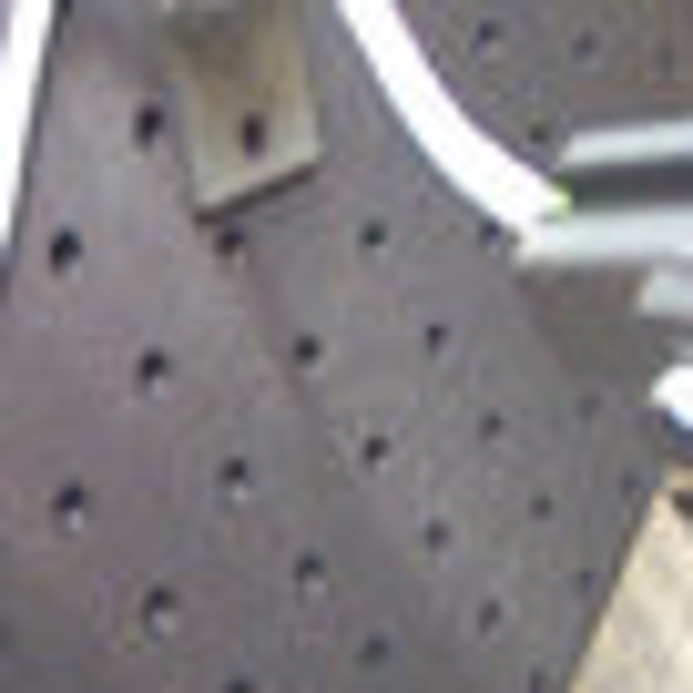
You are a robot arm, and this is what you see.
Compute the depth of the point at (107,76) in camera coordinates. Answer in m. About 0.191 meters.
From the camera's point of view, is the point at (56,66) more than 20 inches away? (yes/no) No.
